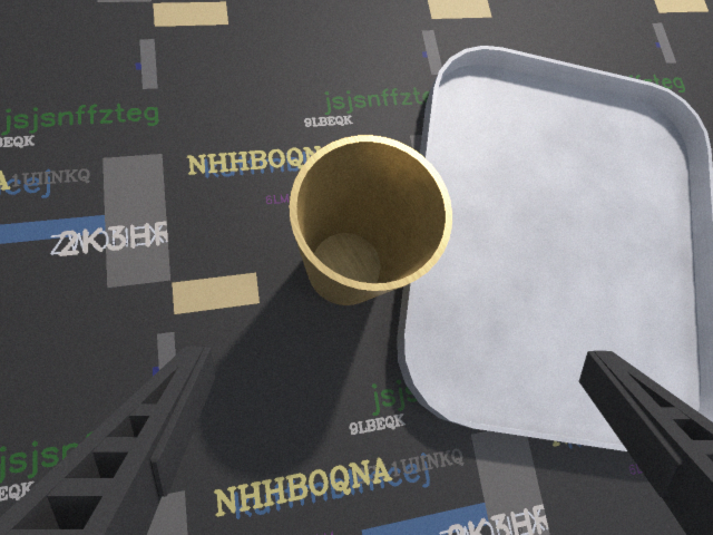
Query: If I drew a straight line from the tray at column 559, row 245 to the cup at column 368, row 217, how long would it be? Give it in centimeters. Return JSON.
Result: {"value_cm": 14.0}
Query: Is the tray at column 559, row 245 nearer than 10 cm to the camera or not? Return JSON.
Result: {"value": false}
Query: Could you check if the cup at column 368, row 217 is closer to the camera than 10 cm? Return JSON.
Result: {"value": false}
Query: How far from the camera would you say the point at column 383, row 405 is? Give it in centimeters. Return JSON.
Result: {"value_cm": 26.9}
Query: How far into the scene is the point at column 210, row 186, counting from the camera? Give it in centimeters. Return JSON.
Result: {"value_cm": 28.7}
